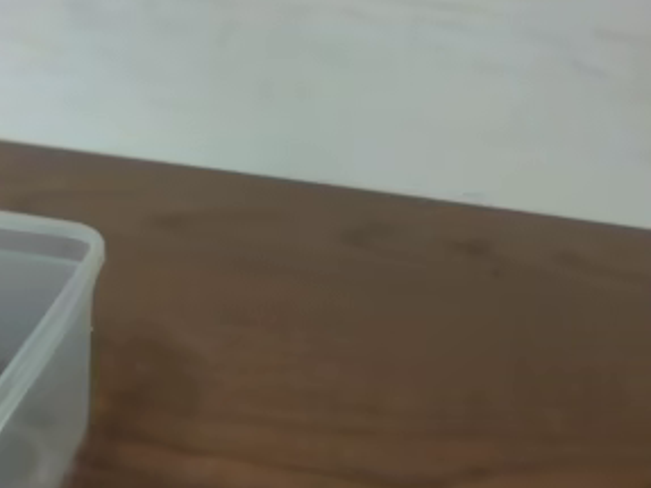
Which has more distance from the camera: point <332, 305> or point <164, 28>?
point <164, 28>
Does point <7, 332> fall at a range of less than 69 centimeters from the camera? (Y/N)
Y
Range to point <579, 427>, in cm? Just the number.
38.0
